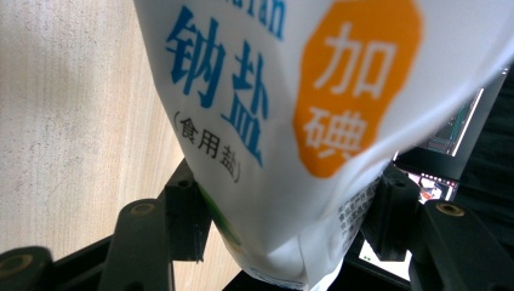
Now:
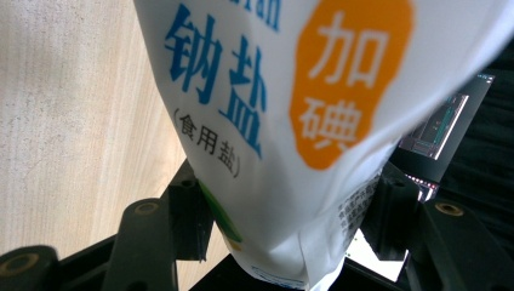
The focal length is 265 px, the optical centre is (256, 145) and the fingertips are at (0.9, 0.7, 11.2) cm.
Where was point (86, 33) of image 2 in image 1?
[100, 55]
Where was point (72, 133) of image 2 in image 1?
[89, 154]
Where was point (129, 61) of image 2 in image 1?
[141, 79]
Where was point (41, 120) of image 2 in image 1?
[60, 144]
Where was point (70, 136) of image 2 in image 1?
[88, 157]
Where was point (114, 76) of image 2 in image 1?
[127, 96]
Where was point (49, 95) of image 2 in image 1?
[66, 118]
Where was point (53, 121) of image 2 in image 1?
[72, 144]
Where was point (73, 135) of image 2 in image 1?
[90, 156]
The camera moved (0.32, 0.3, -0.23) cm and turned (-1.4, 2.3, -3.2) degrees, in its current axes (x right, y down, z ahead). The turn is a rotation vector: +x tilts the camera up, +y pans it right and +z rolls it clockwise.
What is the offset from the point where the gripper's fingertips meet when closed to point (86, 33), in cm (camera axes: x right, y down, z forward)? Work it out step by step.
Match in image 1: (100, 55)
Lens distortion: small
Corrected for the turn = (100, 55) rotated by (1.4, -2.3, 3.2) degrees = (89, 36)
Disparity in x = 89 - 86 = 3 px, too small to triangulate
Depth ~ 14.8 cm
Right of the camera = (x - centre x) * depth / focal length = (86 - 256) * 14.8 / 265 = -9.5 cm
Down from the camera = (y - centre y) * depth / focal length = (33 - 145) * 14.8 / 265 = -6.3 cm
Offset = (right, down, depth) - fingertips = (-9.5, -6.3, 14.8) - (0.9, 0.7, 11.2) = (-10.4, -7.0, 3.6) cm
Between the fingers? no
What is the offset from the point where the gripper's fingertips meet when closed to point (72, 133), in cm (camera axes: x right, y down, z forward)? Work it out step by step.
Match in image 1: (89, 154)
Lens distortion: small
Corrected for the turn = (89, 154) rotated by (1.4, -2.3, 3.2) degrees = (74, 138)
Disparity in y = 138 - 133 = 5 px, too small to triangulate
Depth ~ 16.1 cm
Right of the camera = (x - centre x) * depth / focal length = (72 - 256) * 16.1 / 265 = -11.2 cm
Down from the camera = (y - centre y) * depth / focal length = (133 - 145) * 16.1 / 265 = -0.7 cm
Offset = (right, down, depth) - fingertips = (-11.2, -0.7, 16.1) - (0.9, 0.7, 11.2) = (-12.1, -1.4, 4.9) cm
Between the fingers? no
